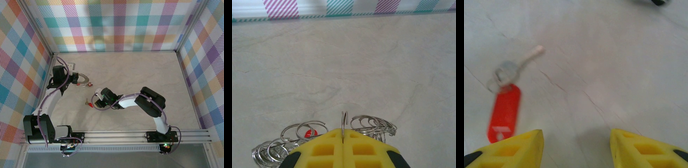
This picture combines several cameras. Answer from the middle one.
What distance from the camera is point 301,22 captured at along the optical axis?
0.40 m

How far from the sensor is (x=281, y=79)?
30.0 centimetres

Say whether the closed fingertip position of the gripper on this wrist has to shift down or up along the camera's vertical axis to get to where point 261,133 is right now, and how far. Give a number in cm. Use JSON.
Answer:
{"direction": "down", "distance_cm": 5.3}

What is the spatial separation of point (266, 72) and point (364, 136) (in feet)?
0.96

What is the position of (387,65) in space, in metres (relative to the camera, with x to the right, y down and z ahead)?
(0.121, -0.048, 0.360)

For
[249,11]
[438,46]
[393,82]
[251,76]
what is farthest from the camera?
[438,46]

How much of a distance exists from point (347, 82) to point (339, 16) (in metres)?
0.25

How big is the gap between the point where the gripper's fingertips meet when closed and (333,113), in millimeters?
189

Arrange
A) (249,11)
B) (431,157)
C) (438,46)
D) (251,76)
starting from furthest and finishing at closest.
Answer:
(438,46), (249,11), (251,76), (431,157)

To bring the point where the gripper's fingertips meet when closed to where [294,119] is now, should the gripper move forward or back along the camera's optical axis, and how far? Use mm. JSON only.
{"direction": "forward", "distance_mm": 169}

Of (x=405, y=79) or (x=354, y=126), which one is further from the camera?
(x=405, y=79)

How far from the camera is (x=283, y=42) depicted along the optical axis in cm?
35.4

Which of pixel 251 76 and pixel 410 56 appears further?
pixel 410 56

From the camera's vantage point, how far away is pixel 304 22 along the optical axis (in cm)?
40.1

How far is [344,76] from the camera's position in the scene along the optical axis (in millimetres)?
326

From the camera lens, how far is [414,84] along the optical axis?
341 mm

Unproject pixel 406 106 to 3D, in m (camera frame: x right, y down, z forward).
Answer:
(0.145, 0.050, 0.308)

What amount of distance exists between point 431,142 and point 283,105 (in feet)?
1.01

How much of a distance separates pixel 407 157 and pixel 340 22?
38.7 centimetres

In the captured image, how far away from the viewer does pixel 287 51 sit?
0.34 m

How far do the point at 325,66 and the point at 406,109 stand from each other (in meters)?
0.21

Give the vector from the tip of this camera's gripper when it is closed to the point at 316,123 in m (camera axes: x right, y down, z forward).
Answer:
(-0.048, 0.039, 0.167)

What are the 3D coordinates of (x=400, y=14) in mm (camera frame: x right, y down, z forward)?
(212, -256, 496)

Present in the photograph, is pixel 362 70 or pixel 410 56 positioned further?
pixel 410 56

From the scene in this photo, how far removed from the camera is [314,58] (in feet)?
1.12

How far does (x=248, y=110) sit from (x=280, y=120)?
0.07 m

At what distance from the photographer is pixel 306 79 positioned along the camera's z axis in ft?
1.01
